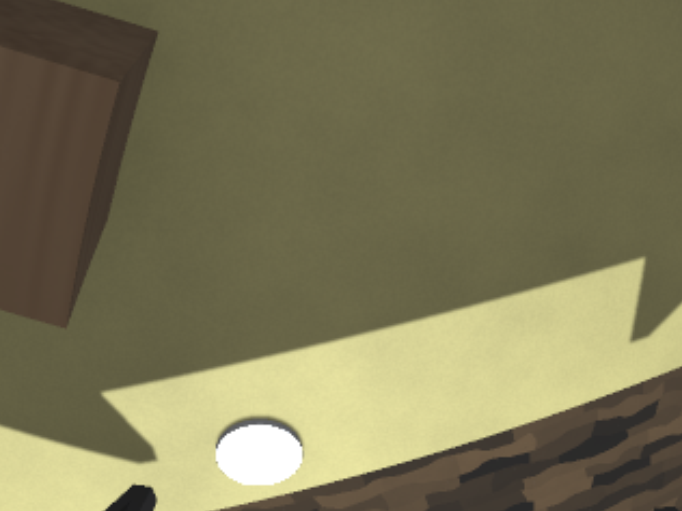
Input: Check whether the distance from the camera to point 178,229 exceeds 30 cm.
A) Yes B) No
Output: B)
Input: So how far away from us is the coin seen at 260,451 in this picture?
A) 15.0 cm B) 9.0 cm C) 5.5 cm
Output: A)
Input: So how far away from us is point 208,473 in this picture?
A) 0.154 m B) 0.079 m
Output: A)
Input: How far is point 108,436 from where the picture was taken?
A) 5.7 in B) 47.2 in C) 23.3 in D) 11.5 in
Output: A)
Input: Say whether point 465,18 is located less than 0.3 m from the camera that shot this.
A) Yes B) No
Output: A)
